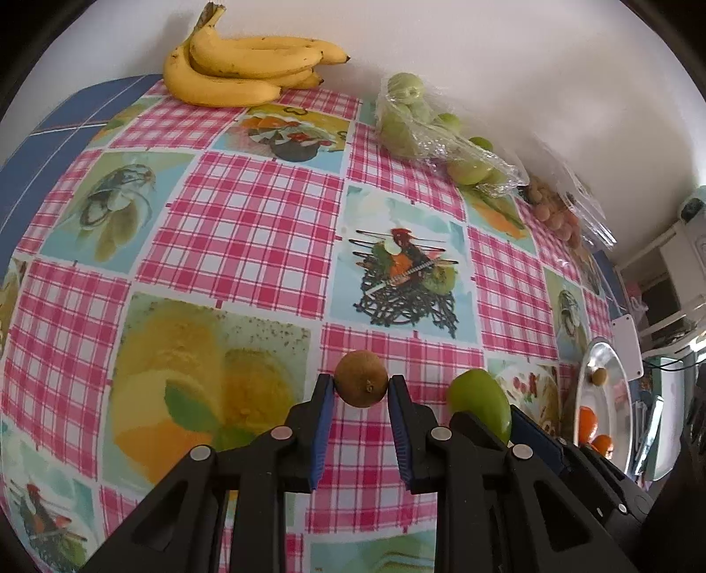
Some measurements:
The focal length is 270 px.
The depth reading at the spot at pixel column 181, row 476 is 5.2 centimeters.
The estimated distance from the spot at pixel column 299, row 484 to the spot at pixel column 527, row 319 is 24.2 centimeters.
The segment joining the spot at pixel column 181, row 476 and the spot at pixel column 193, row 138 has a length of 24.7 centimeters.
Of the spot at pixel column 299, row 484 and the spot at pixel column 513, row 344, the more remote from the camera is the spot at pixel column 513, row 344.
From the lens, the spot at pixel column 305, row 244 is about 16.8 centimeters away.
